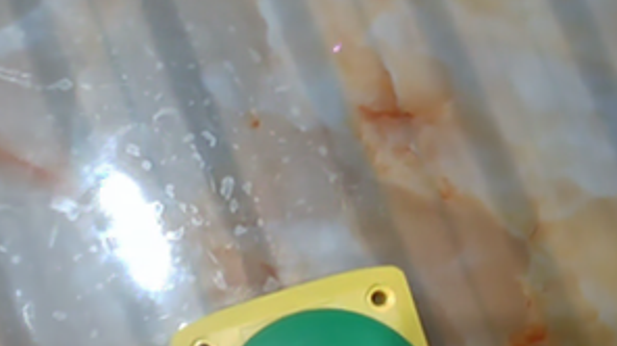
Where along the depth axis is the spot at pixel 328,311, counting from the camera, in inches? 9.8 inches
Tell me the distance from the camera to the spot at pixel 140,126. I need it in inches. 13.4 inches
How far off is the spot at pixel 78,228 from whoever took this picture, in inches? 13.1 inches
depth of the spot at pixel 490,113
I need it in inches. 13.6 inches
